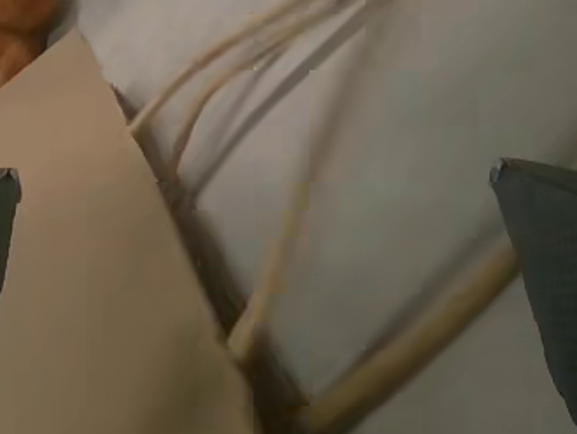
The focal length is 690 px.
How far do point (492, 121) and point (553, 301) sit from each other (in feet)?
0.13

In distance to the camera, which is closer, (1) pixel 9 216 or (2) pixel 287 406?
(1) pixel 9 216

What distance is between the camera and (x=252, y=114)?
0.17 m

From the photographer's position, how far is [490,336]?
0.352 feet

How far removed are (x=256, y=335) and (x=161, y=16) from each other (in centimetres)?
13.2

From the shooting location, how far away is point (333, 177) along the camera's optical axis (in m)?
0.14

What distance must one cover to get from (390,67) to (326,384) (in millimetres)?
62

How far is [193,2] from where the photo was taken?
0.21m

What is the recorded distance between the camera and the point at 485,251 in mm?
112

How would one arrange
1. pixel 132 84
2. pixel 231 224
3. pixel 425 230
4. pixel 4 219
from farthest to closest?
pixel 132 84, pixel 231 224, pixel 425 230, pixel 4 219

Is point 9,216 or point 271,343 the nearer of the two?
point 9,216

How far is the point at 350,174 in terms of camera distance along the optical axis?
13.8 centimetres

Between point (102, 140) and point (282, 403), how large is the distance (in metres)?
0.10

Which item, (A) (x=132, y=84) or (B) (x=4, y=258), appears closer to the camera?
(B) (x=4, y=258)

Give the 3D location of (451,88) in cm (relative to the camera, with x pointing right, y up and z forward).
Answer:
(2.9, 2.3, 12.7)

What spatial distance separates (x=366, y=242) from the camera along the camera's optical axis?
13.0 cm

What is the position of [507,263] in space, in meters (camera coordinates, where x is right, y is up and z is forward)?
(0.033, -0.007, 0.109)

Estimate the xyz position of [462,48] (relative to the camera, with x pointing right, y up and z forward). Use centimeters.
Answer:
(3.1, 3.1, 12.8)

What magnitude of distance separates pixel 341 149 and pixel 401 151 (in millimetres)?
15

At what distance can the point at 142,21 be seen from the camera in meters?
0.24

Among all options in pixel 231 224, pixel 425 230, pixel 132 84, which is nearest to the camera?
pixel 425 230

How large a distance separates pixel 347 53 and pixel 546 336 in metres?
0.08

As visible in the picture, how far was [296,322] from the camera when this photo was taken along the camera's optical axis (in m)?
0.14
